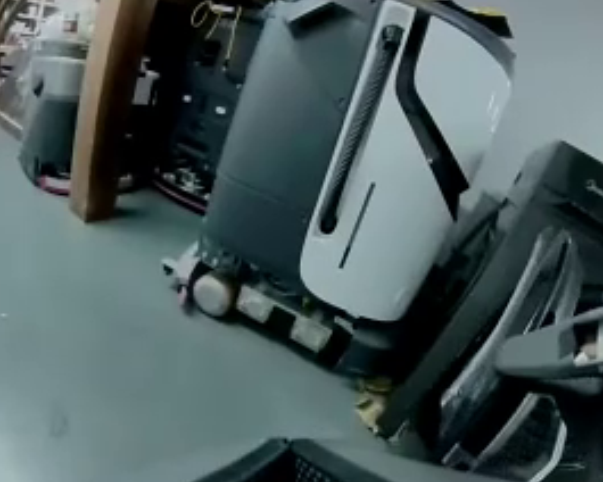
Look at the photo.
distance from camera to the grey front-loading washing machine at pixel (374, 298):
Not in this picture
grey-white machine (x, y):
(378, 155)
